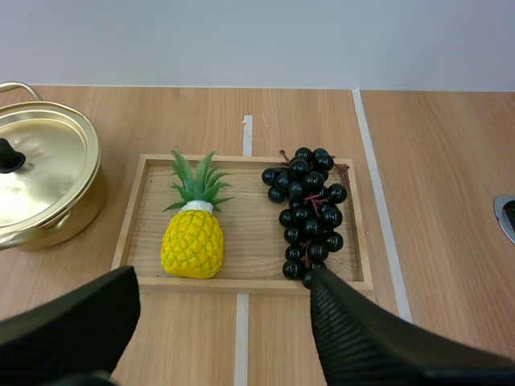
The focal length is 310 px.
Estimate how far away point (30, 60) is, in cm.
43.8
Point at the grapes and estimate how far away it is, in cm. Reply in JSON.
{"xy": [312, 182], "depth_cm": 31.1}
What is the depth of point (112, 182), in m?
0.389
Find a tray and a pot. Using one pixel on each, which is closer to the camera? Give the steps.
Tray: pixel (249, 232), depth ≈ 34.8 cm
Pot: pixel (32, 184), depth ≈ 29.9 cm
Compare the depths: 29.9 < 34.8
Closer: pot
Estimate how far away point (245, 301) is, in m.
0.318
